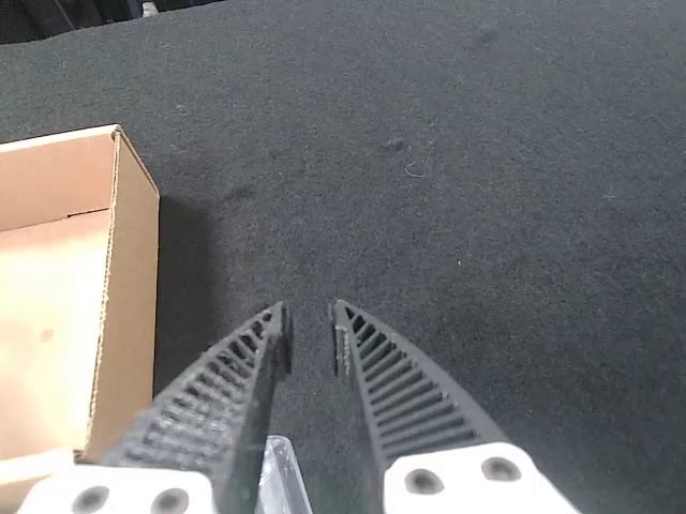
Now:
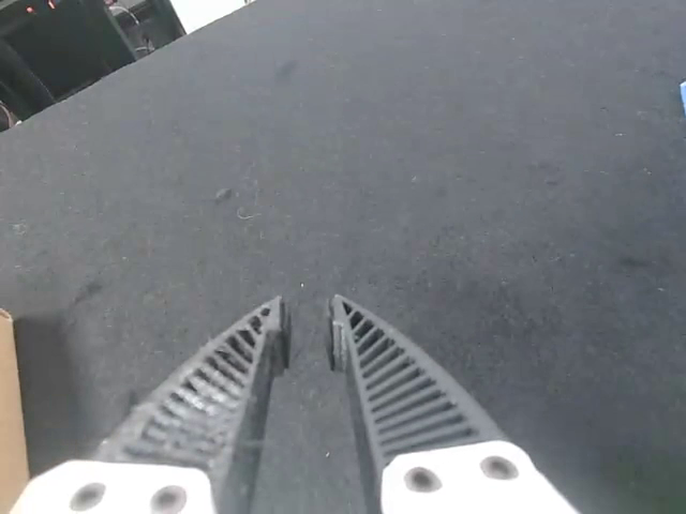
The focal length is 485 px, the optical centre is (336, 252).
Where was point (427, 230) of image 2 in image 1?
[609, 253]
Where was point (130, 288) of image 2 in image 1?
[281, 205]
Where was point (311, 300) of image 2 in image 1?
[465, 281]
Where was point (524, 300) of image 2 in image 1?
out of view
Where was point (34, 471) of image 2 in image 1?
[155, 346]
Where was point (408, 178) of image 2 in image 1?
[600, 192]
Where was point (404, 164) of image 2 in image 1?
[598, 176]
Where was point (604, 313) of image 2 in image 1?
out of view
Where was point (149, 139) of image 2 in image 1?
[327, 64]
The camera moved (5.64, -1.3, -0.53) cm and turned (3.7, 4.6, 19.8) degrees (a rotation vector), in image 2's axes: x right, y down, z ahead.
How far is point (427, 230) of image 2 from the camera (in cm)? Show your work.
Same point in image 1: (609, 253)
Lens distortion: small
Without the rotation = (609, 253) rotated by (-3.7, -4.6, -19.8) degrees = (550, 201)
Shift in x = 550 - 427 = 123 px
Pixels from centre = 550 - 336 = 214 px
Depth = (focal length * move right - pixels from centre * move ahead) / shift = (485 * 5.64 - 214 * (-0.53)) / 123 = (2735.4 - (-113.42)) / 123 = 2848.82 / 123 = 23.2 cm
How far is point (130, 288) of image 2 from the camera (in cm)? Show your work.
Same point in image 1: (281, 205)
Lens distortion: small
Without the rotation = (281, 205) rotated by (-3.7, -4.6, -19.8) degrees = (235, 264)
Shift in x = 235 - 130 = 105 px
Pixels from centre = 235 - 336 = -101 px
Depth = (focal length * move right - pixels from centre * move ahead) / shift = (485 * 5.64 - (-101) * (-0.53)) / 105 = (2735.4 - 53.53) / 105 = 2681.87 / 105 = 25.5 cm
